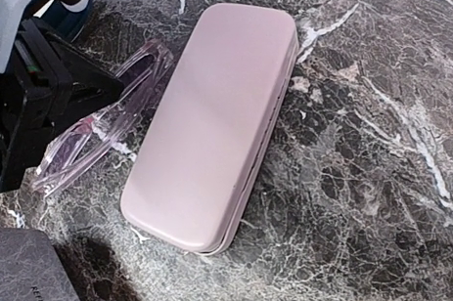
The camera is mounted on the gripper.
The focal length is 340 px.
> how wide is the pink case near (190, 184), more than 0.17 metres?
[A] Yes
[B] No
B
